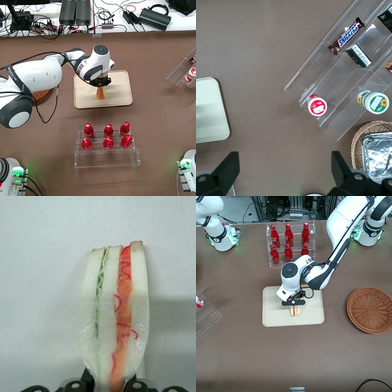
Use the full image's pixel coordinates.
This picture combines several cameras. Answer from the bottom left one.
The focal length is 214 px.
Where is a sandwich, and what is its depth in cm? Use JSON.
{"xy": [115, 315], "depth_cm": 13.6}
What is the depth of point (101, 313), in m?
0.14
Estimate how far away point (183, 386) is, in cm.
21.5
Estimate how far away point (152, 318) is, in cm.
20.4
